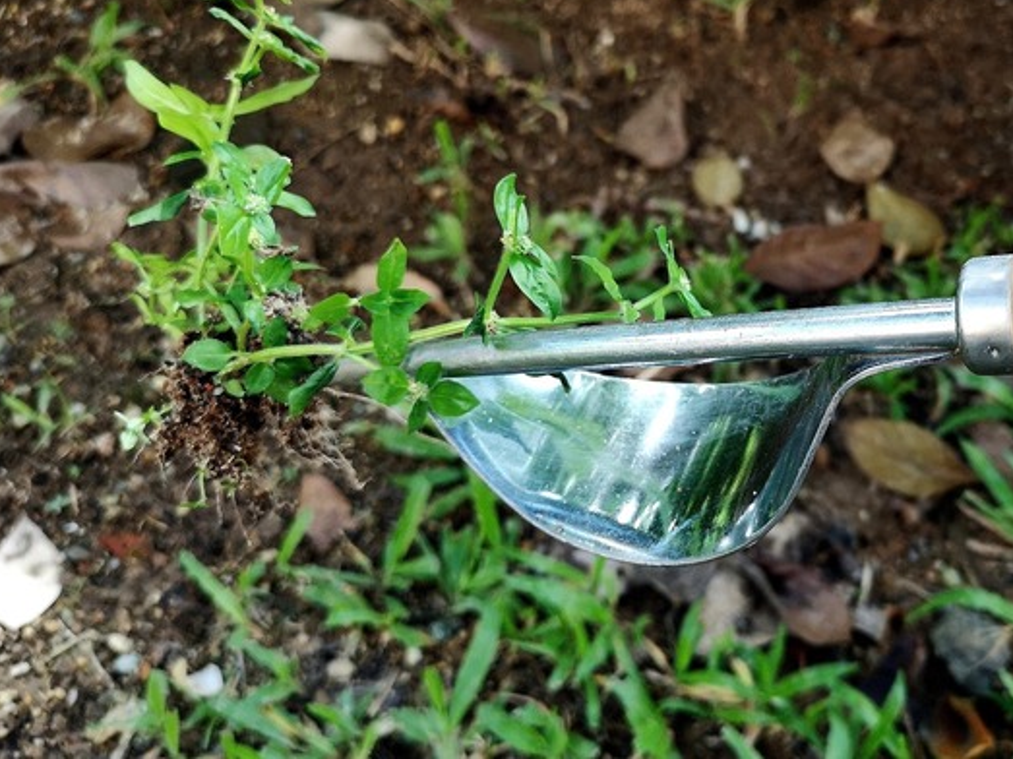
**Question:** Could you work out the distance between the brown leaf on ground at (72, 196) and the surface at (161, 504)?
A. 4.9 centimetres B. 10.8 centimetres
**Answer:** B

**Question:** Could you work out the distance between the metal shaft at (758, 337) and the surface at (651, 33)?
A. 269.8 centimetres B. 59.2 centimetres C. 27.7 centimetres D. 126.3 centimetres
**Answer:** C

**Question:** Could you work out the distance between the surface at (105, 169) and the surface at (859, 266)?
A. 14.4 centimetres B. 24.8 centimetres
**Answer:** B

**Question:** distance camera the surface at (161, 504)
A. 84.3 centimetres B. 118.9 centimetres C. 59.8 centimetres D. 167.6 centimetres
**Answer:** C

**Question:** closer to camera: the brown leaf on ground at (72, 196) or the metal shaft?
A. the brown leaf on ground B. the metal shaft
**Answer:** B

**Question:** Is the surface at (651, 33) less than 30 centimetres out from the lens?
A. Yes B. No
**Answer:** B

